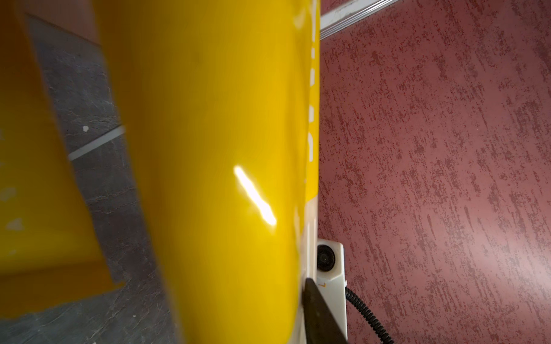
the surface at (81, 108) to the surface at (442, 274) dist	81.1 centimetres
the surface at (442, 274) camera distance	54.9 centimetres
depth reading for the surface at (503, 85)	52.1 centimetres
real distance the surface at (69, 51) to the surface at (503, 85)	86.7 centimetres
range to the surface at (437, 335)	55.0 centimetres
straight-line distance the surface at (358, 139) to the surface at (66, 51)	62.6 centimetres
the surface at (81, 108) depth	22.8 centimetres
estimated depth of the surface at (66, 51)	23.0 centimetres
